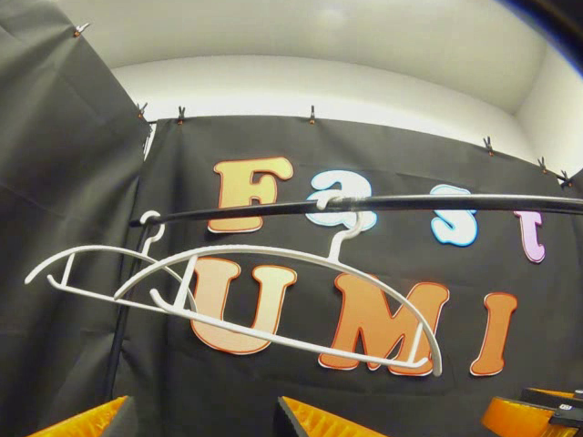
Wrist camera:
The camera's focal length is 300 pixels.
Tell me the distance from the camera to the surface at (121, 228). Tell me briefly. 853 mm, roughly.
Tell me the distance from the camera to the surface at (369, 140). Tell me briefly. About 924 mm from the camera.
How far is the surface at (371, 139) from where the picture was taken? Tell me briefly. Roughly 926 mm.
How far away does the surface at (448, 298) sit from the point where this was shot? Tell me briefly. 705 mm from the camera.
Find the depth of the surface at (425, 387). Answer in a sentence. That's 645 mm.
